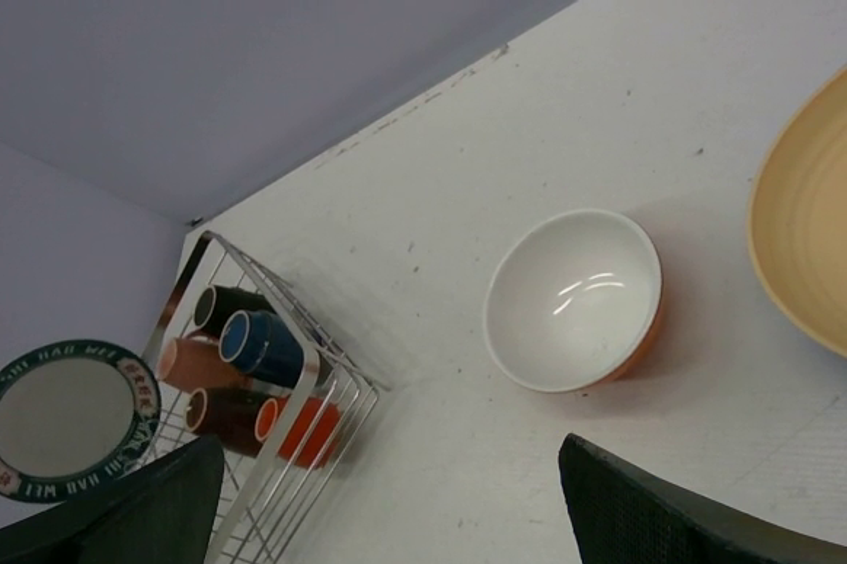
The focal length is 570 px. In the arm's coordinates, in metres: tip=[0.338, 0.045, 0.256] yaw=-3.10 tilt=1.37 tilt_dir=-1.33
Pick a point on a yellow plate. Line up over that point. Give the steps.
Yellow plate: at (799, 192)
Spot straight below the gripper: (710, 516)
Error right in the picture ≈ 0.085 m
Error up in the picture ≈ 0.149 m
Picture right, in the arm's axes = (cos(yaw), sin(yaw)) = (cos(-3.10), sin(-3.10)) = (-0.999, -0.042)
Picture up, in the arm's axes = (-sin(yaw), cos(yaw)) = (0.042, -0.999)
Move = error right × picture right + error up × picture up = 0.085 × (-0.999, -0.042) + 0.149 × (0.042, -0.999) = (-0.079, -0.152) m
New position = tip + move = (0.338, 0.045) + (-0.079, -0.152) = (0.259, -0.107) m
Length of the move = √((-0.079)² + (-0.152)²) = 0.171 m
Lined up before moving (within 0.02 m)? 0.171 ≥ 0.02, so no
